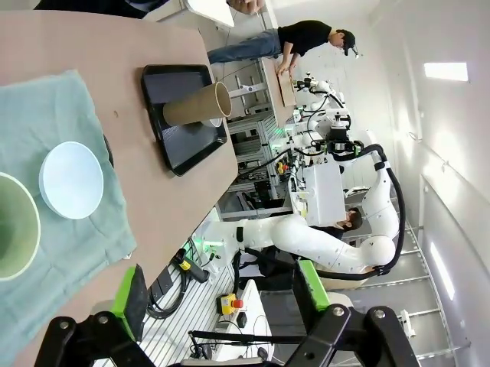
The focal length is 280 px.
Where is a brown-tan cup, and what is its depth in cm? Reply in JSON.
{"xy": [210, 102], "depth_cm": 60.9}
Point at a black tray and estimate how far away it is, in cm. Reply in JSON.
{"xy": [186, 144], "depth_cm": 77.2}
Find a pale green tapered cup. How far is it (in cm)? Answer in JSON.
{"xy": [19, 215], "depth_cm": 19.9}
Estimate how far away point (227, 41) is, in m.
3.58
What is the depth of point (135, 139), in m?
0.58
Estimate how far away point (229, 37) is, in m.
3.51
